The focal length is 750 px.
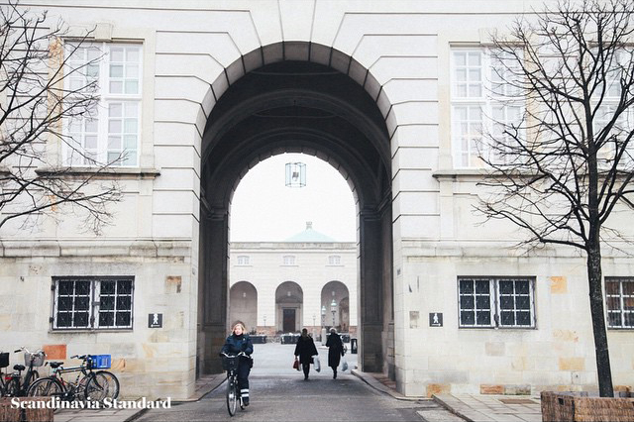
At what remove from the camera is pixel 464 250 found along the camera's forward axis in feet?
56.9

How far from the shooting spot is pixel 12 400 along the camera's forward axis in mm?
11570

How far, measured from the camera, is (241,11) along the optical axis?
18.0m

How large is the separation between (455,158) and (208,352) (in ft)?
43.0

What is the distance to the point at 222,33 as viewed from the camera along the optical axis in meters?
18.0

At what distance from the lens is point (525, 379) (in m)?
16.9

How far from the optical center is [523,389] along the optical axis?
1686 centimetres

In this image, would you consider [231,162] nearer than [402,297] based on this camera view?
No

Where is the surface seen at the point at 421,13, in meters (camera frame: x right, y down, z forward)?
(2.55, -4.82, 18.19)

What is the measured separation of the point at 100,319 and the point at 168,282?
173 cm

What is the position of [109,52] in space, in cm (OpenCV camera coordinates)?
(-495, -377, 1780)

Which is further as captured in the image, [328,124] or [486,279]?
[328,124]

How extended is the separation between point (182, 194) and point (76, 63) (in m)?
4.06

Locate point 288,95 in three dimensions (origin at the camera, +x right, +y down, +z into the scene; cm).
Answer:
(-92, -377, 2436)

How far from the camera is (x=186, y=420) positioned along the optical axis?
13719 millimetres

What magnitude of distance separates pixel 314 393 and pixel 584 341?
6.56m

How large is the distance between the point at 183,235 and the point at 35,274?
3379 millimetres

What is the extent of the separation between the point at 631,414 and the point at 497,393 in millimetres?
6163

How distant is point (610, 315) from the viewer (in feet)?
56.5

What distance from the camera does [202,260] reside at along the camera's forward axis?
88.3 feet

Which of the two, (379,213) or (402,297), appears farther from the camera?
(379,213)
